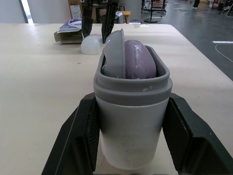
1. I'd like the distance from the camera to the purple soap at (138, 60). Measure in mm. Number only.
73
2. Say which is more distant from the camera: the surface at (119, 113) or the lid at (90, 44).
lid at (90, 44)
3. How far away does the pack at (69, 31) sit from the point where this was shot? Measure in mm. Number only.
333
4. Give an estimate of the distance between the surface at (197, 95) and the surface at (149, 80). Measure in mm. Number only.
164
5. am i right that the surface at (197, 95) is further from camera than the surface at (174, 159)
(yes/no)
yes
